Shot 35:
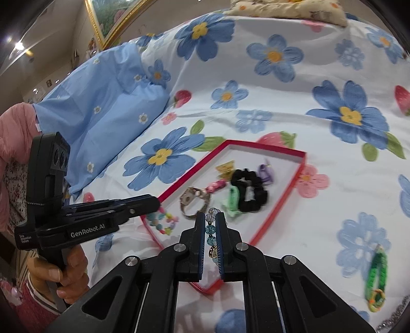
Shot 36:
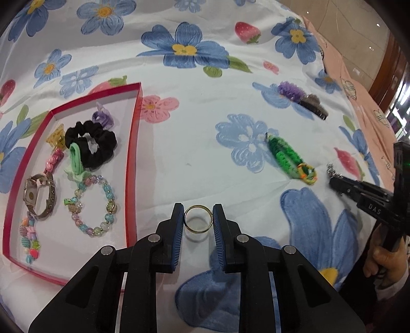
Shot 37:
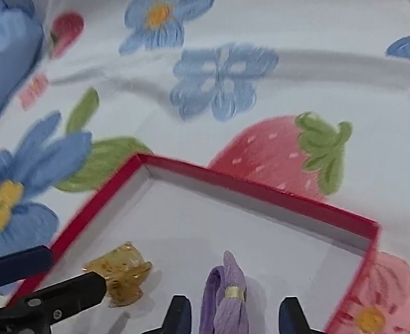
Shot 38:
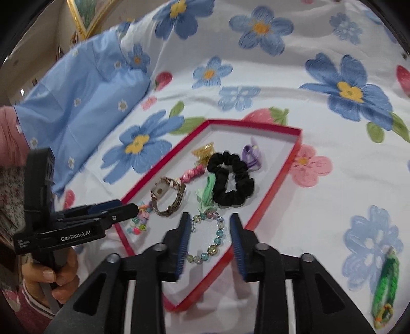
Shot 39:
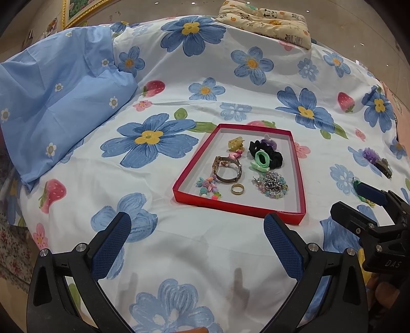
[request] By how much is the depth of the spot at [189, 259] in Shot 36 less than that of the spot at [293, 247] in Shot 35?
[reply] 5.8 centimeters.
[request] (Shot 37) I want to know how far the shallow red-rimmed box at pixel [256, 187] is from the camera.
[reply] 19.2 centimeters.
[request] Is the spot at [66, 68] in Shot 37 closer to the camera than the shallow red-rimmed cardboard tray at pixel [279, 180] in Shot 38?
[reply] Nope.
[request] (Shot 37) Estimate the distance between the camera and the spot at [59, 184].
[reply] 31.0 centimeters.
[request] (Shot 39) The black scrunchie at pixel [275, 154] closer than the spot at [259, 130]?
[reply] Yep.
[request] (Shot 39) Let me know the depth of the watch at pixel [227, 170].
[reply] 31.8 centimeters.
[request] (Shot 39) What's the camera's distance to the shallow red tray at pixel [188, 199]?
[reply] 24.6 centimeters.
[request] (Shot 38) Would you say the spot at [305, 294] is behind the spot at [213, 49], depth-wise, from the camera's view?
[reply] Nope.
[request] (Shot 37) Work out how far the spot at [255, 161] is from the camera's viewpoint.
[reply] 23.7 centimeters.
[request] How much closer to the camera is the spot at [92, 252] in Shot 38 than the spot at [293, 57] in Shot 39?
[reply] 28.7 centimeters.
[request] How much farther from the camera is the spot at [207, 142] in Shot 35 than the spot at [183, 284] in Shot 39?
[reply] 31.4 centimeters.
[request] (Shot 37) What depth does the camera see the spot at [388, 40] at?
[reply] 25.1 centimeters.
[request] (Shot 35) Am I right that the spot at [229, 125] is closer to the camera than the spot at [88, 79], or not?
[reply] Yep.
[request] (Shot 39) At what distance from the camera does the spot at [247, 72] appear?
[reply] 52.5 centimeters.
